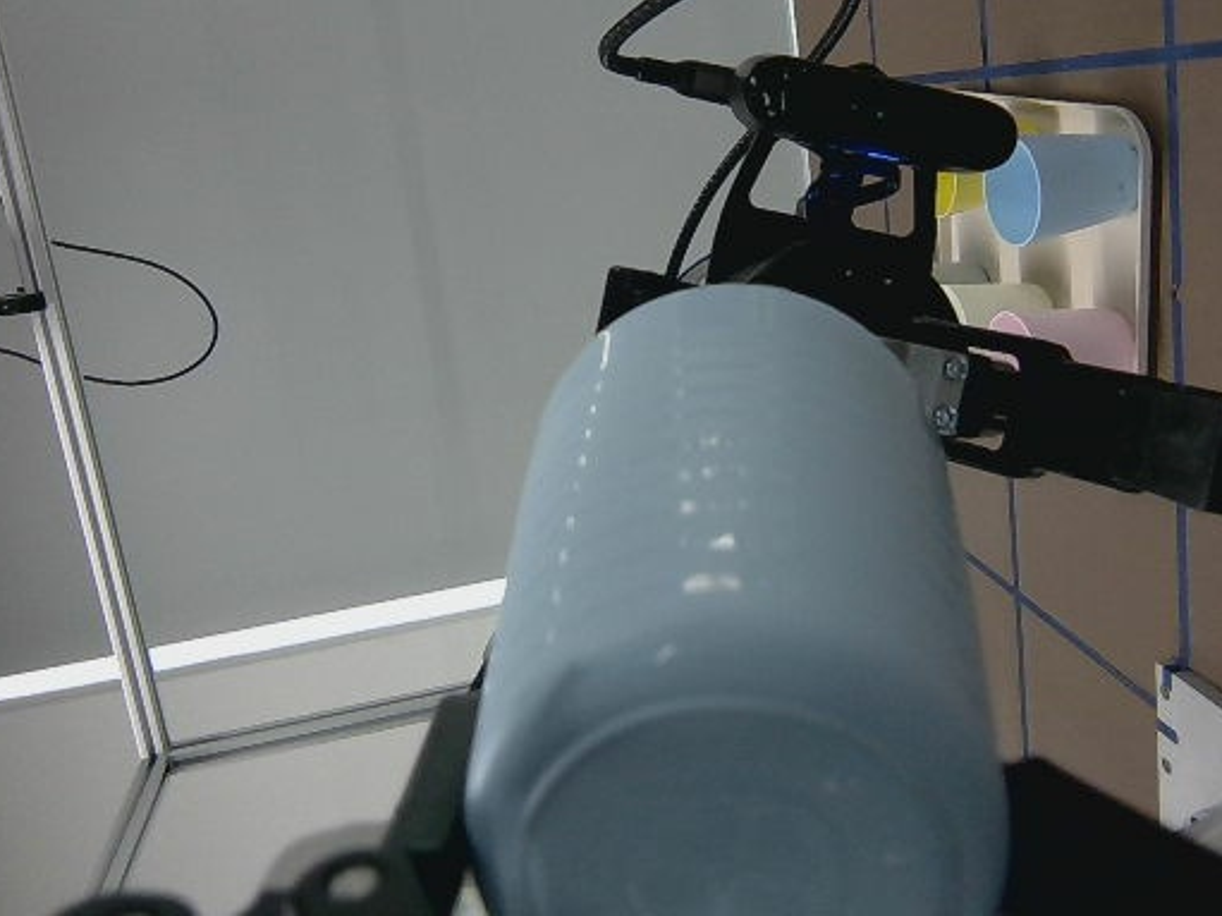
From this photo, how wide is the cup at x=1065, y=185? Roughly is fine. Answer: 65 mm
Range to the cup at x=1065, y=185? Roughly is fine. Answer: 726 mm
Can u tell how long the cup at x=1065, y=185 is
Roughly is fine. Answer: 103 mm
